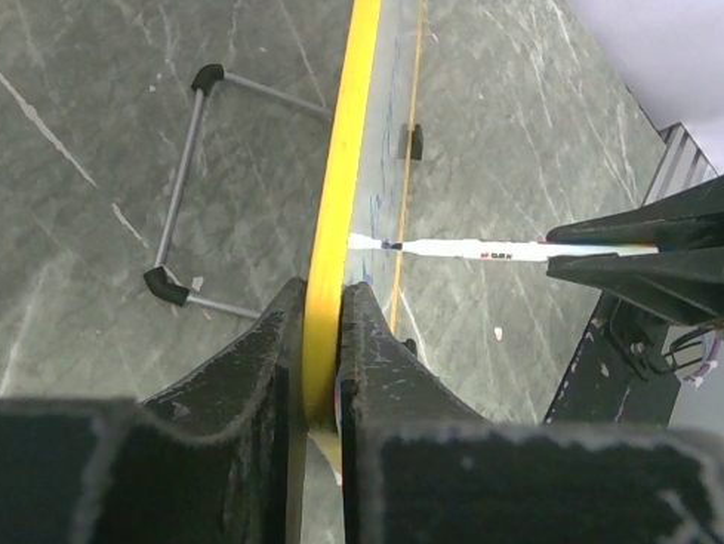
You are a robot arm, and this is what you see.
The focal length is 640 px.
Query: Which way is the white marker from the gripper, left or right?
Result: right
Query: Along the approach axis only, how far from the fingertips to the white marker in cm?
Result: 10.1
